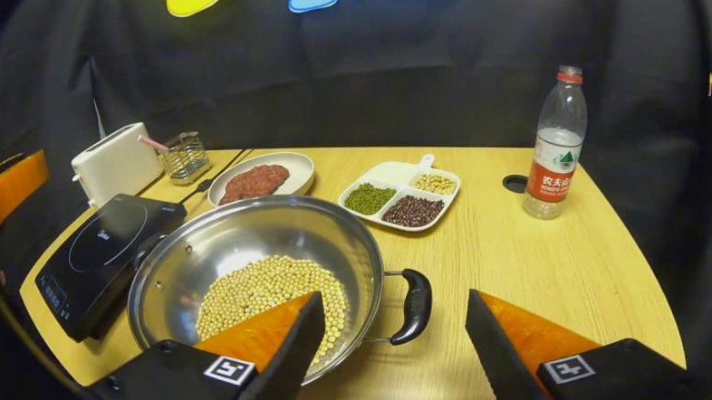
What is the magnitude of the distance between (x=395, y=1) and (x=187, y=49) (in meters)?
0.576

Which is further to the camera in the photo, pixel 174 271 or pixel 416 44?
pixel 416 44

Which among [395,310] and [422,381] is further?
[395,310]

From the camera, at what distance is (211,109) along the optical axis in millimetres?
702

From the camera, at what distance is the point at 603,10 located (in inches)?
11.36

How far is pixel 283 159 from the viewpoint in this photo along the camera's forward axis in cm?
59.3

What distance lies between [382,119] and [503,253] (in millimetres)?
416

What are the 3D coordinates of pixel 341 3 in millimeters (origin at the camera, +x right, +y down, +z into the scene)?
(-46, -447, 463)

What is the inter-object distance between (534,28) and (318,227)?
0.554 m

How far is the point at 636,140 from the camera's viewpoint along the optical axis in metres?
0.410

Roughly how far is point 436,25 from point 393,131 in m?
0.274

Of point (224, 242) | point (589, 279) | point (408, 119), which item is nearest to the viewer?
point (589, 279)

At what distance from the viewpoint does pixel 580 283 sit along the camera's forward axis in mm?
236

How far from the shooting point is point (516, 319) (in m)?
0.099

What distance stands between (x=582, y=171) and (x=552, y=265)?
0.272 meters

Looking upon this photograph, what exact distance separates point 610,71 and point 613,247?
43.0 cm

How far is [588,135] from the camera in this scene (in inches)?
18.28

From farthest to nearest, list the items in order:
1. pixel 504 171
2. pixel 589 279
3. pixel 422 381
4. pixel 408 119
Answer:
pixel 408 119 > pixel 504 171 > pixel 589 279 > pixel 422 381

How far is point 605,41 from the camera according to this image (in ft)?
1.083

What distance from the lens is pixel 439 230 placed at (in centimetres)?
36.9

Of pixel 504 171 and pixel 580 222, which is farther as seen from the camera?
pixel 504 171

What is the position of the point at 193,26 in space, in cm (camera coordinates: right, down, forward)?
(-46.3, -50.1, 55.5)

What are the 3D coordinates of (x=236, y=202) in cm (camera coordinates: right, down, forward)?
(-15.5, 0.6, 35.7)
